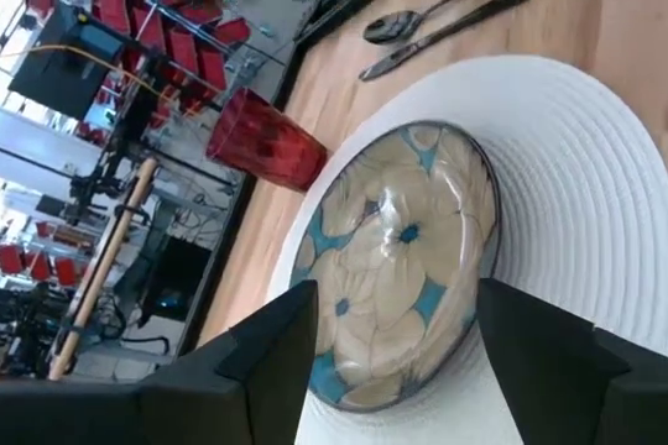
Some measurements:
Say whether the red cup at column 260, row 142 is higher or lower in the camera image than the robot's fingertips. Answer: Higher.
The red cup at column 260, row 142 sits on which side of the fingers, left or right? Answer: Left.
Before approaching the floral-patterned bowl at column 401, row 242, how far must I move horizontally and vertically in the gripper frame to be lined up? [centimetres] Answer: Right by 1.7 centimetres, down by 6.1 centimetres.
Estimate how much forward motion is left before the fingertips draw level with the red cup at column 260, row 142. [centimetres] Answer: 33.3 centimetres.
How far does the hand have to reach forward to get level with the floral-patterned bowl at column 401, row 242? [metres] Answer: 0.187 metres.
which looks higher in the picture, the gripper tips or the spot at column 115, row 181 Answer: The spot at column 115, row 181.
